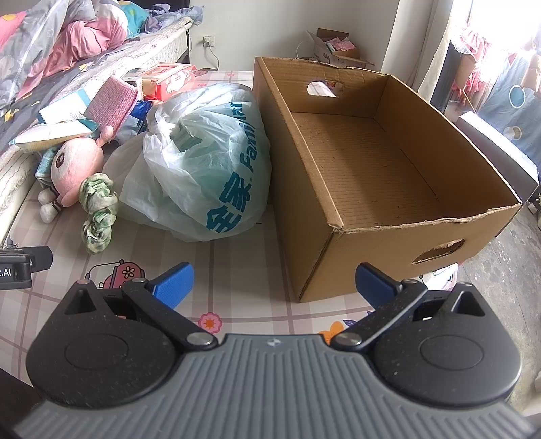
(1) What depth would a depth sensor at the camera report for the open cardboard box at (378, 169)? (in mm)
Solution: About 400 mm
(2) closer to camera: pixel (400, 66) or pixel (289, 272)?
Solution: Pixel (289, 272)
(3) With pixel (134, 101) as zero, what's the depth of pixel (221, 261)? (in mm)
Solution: About -50 mm
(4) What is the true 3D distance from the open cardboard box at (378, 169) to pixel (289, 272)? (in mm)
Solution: About 254 mm
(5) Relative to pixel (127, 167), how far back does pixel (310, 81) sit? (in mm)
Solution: About 196 mm
